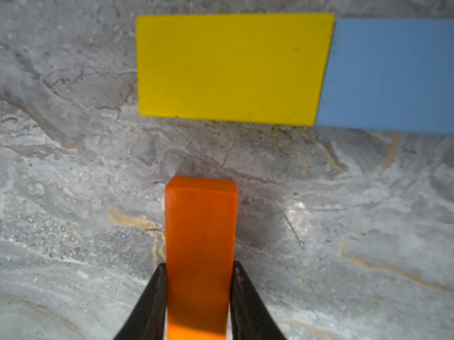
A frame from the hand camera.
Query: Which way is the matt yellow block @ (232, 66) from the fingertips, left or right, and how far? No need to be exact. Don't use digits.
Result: right by one centimetre
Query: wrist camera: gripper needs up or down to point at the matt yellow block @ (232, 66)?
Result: up
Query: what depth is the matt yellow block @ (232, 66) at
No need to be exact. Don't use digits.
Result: six centimetres
